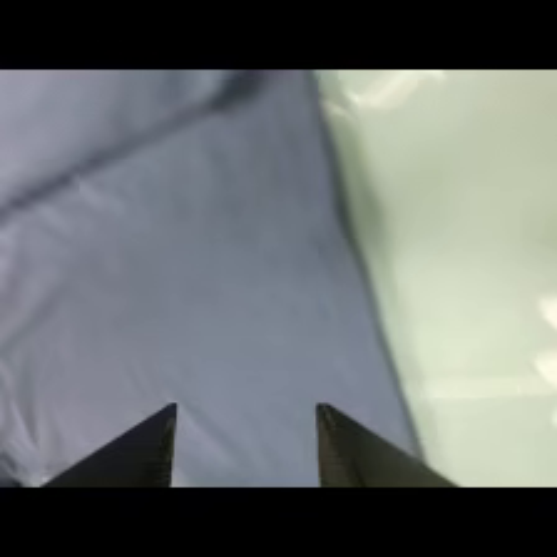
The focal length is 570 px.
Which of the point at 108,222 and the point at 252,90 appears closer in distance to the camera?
the point at 252,90

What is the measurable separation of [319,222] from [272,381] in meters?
0.09

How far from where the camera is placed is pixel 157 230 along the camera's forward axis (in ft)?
0.96

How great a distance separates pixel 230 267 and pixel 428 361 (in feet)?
0.33

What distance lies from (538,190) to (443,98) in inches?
1.66

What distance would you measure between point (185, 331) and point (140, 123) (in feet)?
0.36

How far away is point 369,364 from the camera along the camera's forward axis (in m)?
0.24

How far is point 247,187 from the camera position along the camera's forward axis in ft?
0.82

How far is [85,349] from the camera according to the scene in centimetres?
37.6

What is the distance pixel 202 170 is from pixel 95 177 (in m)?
0.08

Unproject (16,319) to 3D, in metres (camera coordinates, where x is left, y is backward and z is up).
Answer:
(0.165, -0.417, -0.007)

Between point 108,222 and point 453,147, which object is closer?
point 453,147

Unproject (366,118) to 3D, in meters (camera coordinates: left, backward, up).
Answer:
(-0.045, -0.205, 0.069)

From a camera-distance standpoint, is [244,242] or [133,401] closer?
[244,242]

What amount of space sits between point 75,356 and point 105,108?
173 mm

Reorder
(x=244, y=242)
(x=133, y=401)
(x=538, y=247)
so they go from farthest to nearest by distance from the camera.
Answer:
(x=133, y=401) → (x=244, y=242) → (x=538, y=247)

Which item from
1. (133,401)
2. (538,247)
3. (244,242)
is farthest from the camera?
(133,401)

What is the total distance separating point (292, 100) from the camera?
0.22 m

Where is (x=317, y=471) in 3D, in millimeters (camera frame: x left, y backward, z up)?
(-38, -285, -81)

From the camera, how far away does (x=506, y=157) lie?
18.2cm

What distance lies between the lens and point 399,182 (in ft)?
0.68

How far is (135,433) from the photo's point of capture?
16.4cm

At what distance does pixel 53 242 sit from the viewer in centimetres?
35.5
